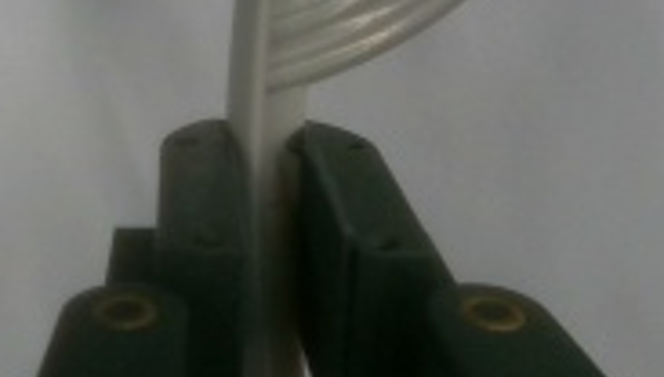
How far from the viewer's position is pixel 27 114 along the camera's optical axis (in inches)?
5.90

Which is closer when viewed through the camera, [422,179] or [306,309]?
[306,309]

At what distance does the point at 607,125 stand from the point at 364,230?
0.121 m

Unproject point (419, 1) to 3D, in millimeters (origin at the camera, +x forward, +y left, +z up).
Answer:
(93, -10, 22)

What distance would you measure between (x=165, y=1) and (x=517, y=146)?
80mm

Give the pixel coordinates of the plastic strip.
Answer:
(255, 241)

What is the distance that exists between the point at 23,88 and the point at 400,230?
10.3 centimetres

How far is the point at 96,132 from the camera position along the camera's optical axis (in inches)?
6.03

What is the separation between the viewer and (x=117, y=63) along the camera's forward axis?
156 millimetres

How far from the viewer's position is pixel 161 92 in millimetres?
158

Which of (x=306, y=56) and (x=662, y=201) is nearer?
(x=306, y=56)

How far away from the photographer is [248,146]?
8.9 centimetres

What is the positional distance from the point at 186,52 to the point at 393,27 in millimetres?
78

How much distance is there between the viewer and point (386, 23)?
0.092 metres

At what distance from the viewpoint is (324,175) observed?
8.4 centimetres

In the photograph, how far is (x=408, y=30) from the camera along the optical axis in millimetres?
93

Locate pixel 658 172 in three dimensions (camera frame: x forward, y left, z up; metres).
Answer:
(0.183, -0.068, 0.004)

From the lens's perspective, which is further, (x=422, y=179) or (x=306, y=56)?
(x=422, y=179)
